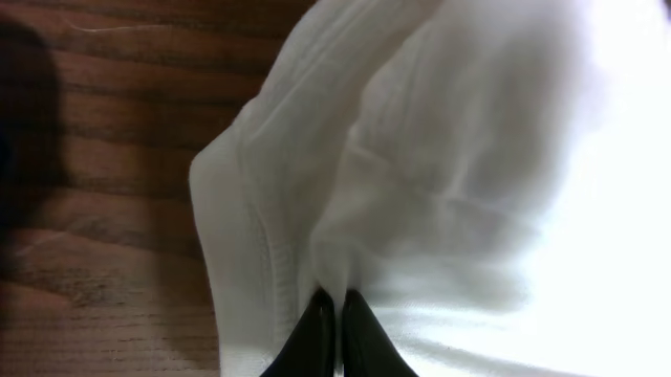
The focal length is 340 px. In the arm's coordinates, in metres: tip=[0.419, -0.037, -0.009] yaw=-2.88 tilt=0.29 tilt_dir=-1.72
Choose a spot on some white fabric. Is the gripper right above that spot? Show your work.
White fabric: pixel (434, 174)
Spot straight below the gripper: (334, 307)
Error right in the picture ≈ 0.025 m
Error up in the picture ≈ 0.039 m
Picture right, in the arm's axes = (cos(yaw), sin(yaw)) = (cos(-2.88), sin(-2.88)) = (-0.966, -0.259)
Picture up, in the arm's axes = (-sin(yaw), cos(yaw)) = (0.259, -0.966)
Move = error right × picture right + error up × picture up = 0.025 × (-0.966, -0.259) + 0.039 × (0.259, -0.966) = (-0.014, -0.044) m
Target = tip + move = (0.419, -0.037) + (-0.014, -0.044) = (0.405, -0.081) m
Distance to move = √((-0.014)² + (-0.044)²) = 0.046 m
Lined up (within 0.02 m)? 0.046 ≥ 0.02, so no
